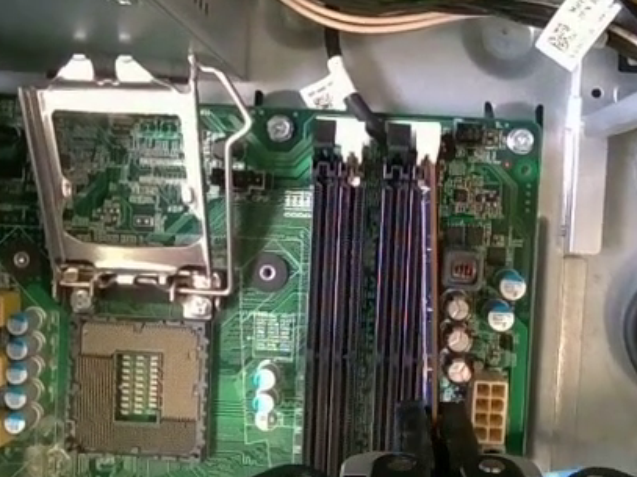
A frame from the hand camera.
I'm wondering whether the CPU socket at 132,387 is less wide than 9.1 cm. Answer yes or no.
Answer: yes
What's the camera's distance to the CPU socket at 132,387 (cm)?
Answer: About 18.8 cm from the camera.
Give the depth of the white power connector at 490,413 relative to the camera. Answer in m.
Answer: Its depth is about 0.180 m.
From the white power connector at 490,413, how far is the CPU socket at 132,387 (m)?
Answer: That's roughly 0.109 m.
